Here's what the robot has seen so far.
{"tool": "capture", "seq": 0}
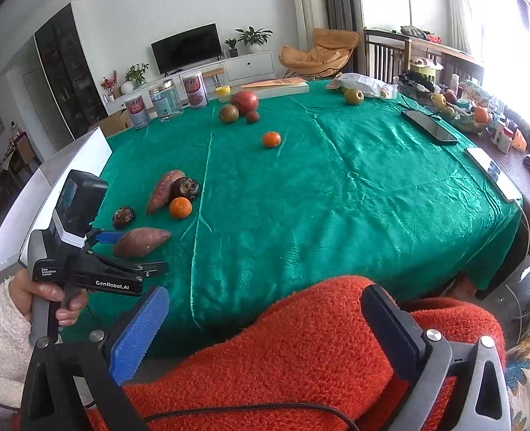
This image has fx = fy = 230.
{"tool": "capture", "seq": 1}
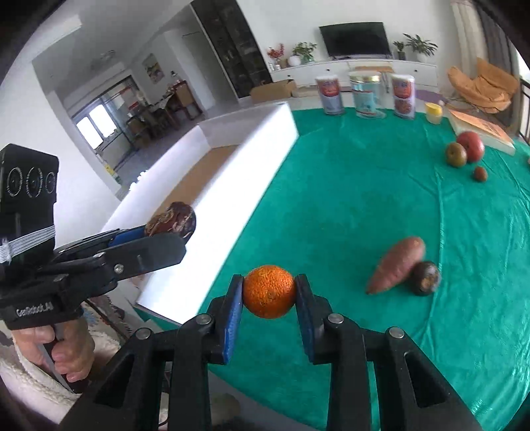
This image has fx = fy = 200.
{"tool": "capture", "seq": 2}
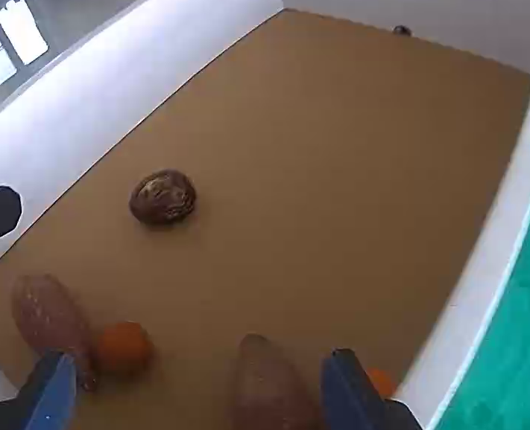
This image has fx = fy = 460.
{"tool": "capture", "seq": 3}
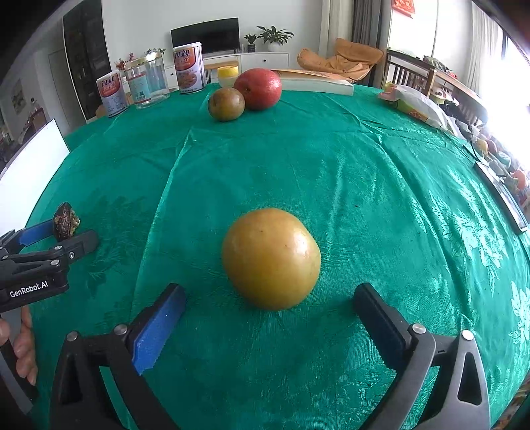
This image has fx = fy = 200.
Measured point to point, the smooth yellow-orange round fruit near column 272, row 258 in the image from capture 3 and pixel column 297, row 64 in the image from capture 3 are two hundred eighty-one centimetres apart.
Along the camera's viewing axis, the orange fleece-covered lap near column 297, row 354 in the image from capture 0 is thirteen centimetres out.
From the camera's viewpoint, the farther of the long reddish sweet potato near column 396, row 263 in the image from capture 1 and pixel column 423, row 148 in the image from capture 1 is pixel column 423, row 148 in the image from capture 1.
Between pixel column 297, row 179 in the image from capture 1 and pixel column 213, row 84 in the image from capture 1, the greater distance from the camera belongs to pixel column 213, row 84 in the image from capture 1.
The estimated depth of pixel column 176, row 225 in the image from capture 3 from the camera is fourteen centimetres.
